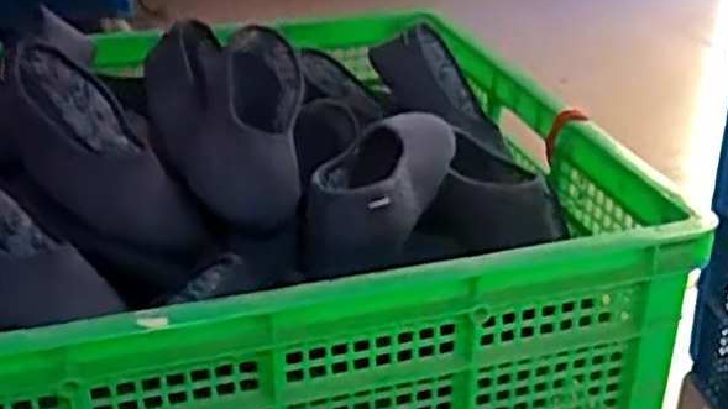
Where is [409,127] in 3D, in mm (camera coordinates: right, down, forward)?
(45, -75, 931)

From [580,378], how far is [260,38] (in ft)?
1.56

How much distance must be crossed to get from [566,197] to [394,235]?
0.763ft

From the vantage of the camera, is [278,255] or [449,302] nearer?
[449,302]

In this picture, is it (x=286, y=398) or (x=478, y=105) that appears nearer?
(x=286, y=398)

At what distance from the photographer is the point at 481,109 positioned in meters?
1.15

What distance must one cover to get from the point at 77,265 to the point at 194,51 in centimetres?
35.4

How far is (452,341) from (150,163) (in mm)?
311

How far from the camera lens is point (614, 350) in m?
0.81

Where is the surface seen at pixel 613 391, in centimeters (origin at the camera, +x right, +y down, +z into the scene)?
(21.7, 16.2, 83.1)

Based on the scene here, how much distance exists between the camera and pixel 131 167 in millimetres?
854

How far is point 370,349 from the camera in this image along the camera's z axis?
728 mm

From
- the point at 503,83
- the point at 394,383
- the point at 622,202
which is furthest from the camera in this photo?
the point at 503,83

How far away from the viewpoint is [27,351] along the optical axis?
2.078 feet

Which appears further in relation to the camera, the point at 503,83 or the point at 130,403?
the point at 503,83

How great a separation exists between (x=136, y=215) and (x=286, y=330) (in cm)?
25.4

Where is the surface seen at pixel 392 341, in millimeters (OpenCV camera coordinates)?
(22, 105, 731)

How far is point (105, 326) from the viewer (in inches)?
25.12

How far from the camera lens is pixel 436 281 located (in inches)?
28.10

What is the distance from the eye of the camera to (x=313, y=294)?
2.232 ft

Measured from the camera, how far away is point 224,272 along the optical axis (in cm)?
77.5

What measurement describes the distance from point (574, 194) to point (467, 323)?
0.935 ft

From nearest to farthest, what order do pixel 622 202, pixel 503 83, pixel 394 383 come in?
1. pixel 394 383
2. pixel 622 202
3. pixel 503 83
